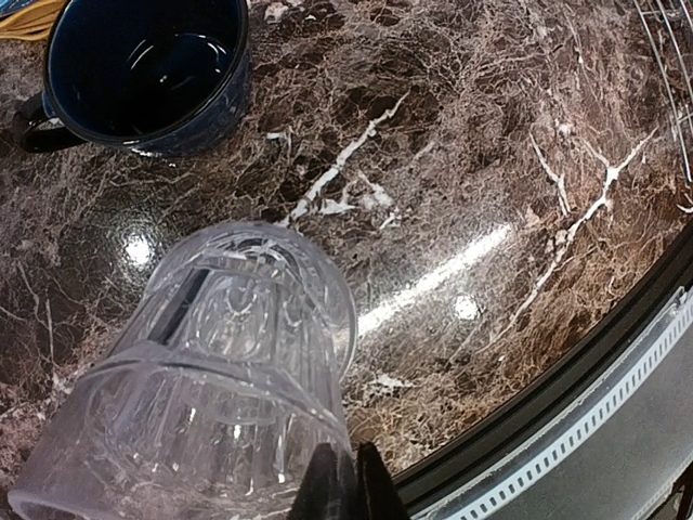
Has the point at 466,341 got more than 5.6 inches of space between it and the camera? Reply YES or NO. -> YES.
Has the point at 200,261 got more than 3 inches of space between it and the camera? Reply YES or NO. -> YES.
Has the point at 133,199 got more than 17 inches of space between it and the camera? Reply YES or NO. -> NO.
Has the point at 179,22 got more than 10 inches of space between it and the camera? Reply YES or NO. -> NO.
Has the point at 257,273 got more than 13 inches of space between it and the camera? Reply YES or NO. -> NO.
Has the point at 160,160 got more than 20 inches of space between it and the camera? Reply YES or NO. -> NO.
